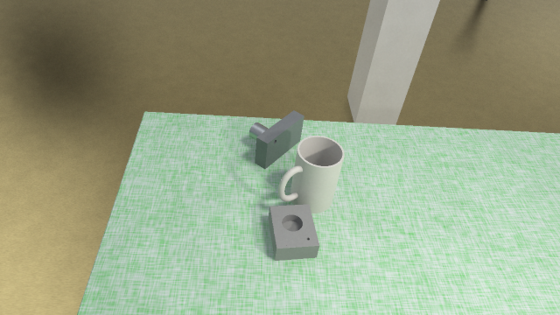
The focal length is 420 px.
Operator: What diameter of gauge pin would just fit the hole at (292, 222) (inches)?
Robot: 1.2
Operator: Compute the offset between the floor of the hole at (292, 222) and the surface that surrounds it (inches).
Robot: 0.6
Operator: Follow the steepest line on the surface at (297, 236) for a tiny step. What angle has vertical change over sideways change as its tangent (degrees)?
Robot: 0
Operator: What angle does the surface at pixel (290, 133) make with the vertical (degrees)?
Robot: 1
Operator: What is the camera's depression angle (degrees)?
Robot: 43
